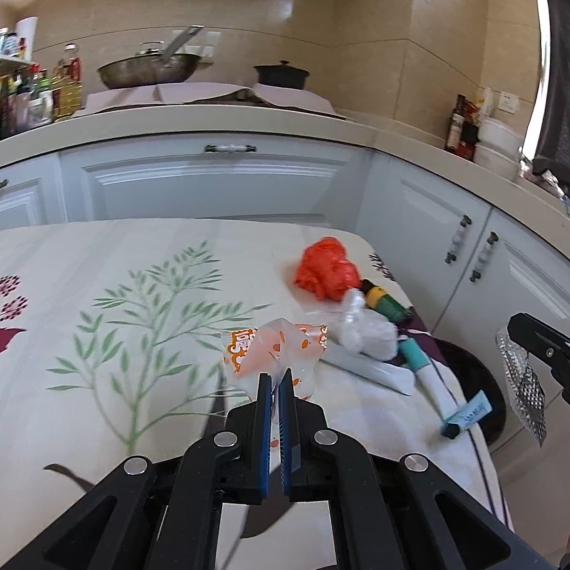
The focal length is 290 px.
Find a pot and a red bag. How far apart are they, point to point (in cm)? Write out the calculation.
Pot: at (284, 74), depth ~ 68.2 cm
Red bag: at (326, 272), depth ~ 27.3 cm
Difference across the image ~ 69.5 cm
Depth difference = 68.2 - 27.3 = 40.9 cm
Distance = sqrt(difference across the image**2 + depth difference**2) = sqrt(69.5**2 + 40.9**2) = 80.6 cm
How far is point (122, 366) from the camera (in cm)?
19.7
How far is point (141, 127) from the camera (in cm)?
45.5
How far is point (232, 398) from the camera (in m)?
0.192
